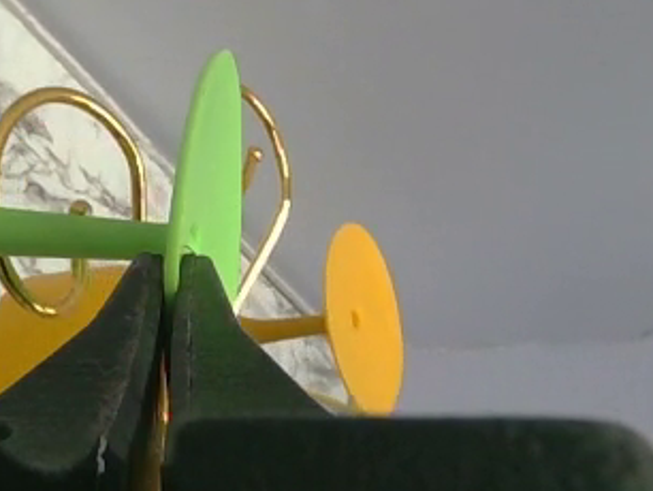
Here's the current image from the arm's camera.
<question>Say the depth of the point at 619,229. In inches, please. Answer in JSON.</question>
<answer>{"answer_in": 35.5}</answer>
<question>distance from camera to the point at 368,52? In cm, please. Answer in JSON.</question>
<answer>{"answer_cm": 69.2}</answer>
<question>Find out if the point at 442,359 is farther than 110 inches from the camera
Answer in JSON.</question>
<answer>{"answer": false}</answer>
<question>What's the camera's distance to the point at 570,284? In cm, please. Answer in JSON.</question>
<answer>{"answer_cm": 102.2}</answer>
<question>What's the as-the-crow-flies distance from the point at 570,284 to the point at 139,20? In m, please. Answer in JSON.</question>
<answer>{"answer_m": 0.601}</answer>
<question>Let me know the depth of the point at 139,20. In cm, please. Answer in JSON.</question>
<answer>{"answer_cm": 68.1}</answer>
